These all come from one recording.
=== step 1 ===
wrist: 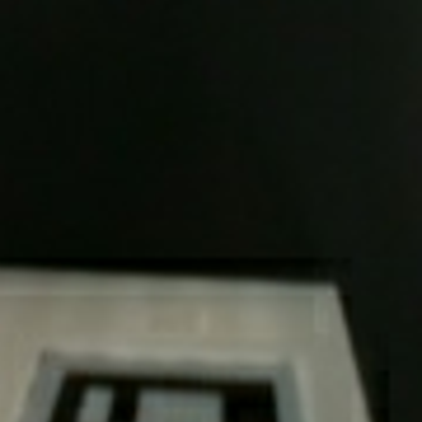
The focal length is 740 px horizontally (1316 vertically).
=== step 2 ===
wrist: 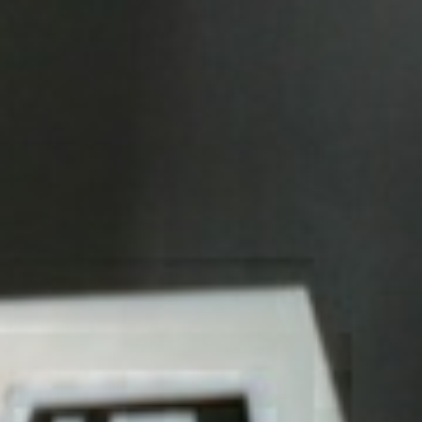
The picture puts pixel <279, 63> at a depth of 12 cm.
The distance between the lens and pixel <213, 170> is 12 cm.
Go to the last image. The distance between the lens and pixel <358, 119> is 12 cm.
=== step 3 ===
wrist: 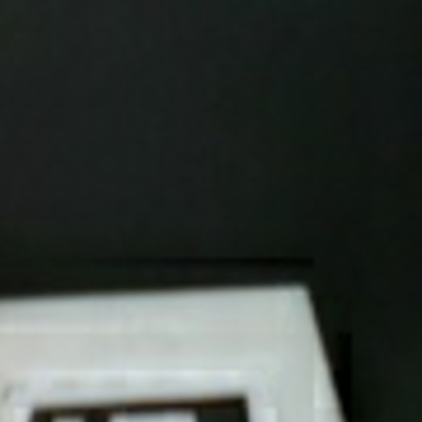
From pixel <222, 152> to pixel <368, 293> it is 2 cm.
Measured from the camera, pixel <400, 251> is 9 cm away.
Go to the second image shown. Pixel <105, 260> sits 12 cm from the camera.
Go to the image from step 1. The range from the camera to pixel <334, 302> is 8 cm.
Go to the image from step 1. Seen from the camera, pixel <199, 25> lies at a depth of 8 cm.
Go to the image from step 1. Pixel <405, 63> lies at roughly 8 cm from the camera.
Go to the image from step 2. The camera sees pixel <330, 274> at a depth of 12 cm.
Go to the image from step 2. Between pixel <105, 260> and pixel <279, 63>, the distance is 3 cm.
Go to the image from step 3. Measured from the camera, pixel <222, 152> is 9 cm away.
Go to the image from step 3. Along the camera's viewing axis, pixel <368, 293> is 9 cm out.
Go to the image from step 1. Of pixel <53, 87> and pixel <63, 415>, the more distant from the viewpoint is pixel <53, 87>.
